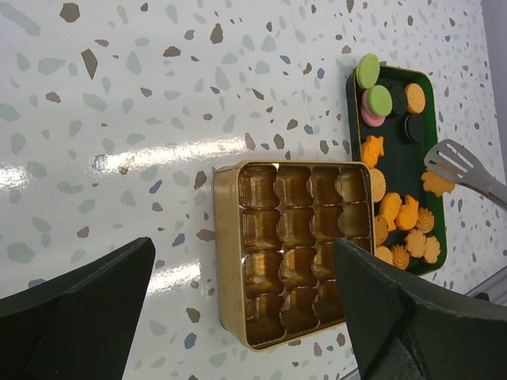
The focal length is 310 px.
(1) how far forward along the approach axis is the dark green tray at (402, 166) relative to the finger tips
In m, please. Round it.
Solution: Still 0.27 m.
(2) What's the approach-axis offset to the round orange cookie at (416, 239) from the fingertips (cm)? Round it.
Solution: Looks like 18 cm.
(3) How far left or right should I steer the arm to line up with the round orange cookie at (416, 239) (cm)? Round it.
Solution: Just about 25 cm right.
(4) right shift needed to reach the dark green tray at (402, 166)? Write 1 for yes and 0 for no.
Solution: 1
